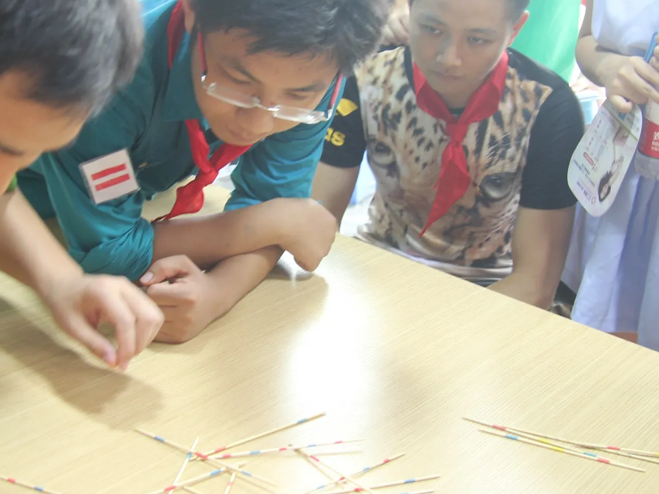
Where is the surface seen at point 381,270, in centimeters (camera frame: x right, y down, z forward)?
(8, 4, 152)

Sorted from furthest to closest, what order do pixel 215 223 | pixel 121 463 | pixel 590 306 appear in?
pixel 590 306 > pixel 215 223 > pixel 121 463

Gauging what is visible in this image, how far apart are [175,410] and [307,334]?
27cm

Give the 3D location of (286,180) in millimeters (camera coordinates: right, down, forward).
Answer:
(-75, -115, 1576)

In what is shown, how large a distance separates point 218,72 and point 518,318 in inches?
22.6

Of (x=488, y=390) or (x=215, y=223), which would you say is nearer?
(x=488, y=390)

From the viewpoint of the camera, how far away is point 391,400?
1.17 meters

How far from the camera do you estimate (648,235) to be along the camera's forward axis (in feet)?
6.46

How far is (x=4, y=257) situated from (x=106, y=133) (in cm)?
26

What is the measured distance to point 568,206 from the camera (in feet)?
6.38

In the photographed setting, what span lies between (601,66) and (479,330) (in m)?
0.78

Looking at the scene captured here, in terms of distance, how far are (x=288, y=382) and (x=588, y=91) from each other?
78.5 inches

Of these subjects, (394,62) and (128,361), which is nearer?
(128,361)

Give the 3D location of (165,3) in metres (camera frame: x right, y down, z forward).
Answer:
(-0.27, -0.40, 1.49)

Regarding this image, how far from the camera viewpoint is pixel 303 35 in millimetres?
1255

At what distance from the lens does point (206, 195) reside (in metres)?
1.74

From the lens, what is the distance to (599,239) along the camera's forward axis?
1967 mm

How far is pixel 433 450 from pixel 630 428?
0.27 m

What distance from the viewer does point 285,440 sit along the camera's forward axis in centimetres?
106

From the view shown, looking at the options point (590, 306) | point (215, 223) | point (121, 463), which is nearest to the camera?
point (121, 463)

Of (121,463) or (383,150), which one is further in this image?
(383,150)

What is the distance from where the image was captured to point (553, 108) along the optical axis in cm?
195

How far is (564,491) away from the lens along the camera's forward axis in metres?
1.04
